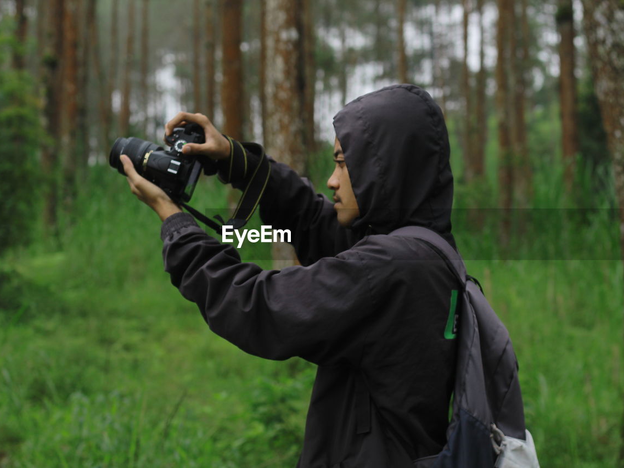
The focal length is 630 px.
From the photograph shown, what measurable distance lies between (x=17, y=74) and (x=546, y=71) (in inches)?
1173

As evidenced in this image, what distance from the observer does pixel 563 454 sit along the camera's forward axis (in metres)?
4.22

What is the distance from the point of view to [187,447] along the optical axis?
3.76 meters

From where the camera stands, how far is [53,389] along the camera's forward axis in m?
4.63

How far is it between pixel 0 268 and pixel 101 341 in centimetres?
143

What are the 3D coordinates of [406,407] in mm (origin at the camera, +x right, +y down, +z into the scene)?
(259, 472, 1708)

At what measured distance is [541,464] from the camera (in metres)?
4.12

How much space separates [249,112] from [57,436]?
688 inches

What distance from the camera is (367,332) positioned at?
169 cm

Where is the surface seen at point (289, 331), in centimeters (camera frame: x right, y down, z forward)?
(-6, 26, 166)

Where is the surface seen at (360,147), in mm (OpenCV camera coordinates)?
(141, -252, 1825)

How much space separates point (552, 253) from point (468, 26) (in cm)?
1409

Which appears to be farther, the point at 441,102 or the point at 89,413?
the point at 441,102

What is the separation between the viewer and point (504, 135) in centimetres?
1198

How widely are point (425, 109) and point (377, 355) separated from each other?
0.72 meters

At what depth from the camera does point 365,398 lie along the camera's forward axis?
178 cm

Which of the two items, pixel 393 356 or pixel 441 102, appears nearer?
pixel 393 356

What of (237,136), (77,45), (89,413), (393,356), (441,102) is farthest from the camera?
(441,102)

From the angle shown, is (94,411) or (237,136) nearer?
(94,411)

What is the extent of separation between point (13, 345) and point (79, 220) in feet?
12.1

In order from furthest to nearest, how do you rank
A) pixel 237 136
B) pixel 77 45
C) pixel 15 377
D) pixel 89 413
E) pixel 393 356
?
pixel 77 45 → pixel 237 136 → pixel 15 377 → pixel 89 413 → pixel 393 356

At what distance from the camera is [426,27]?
31950 mm

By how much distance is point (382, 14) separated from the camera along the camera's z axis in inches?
1214
